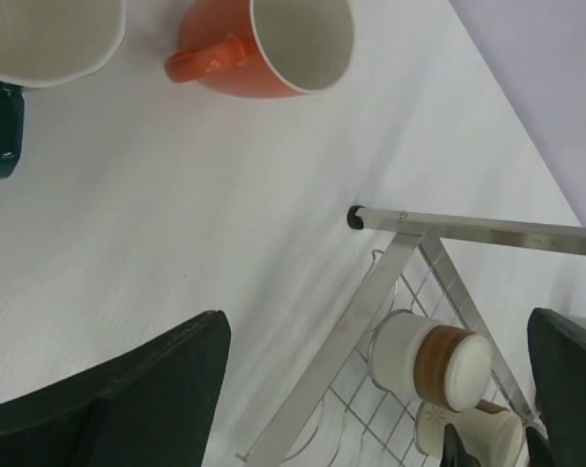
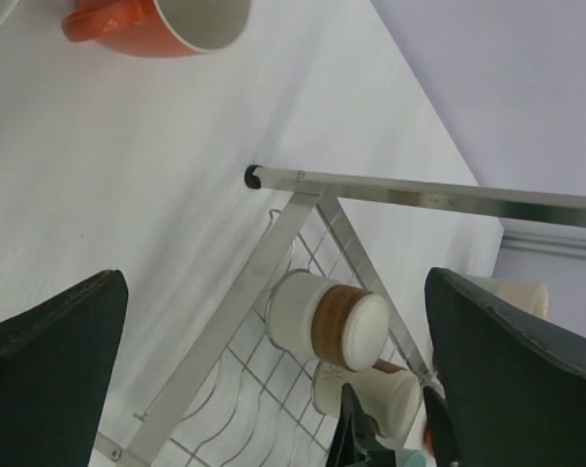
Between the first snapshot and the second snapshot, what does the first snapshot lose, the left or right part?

right

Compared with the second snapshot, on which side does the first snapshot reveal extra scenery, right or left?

left

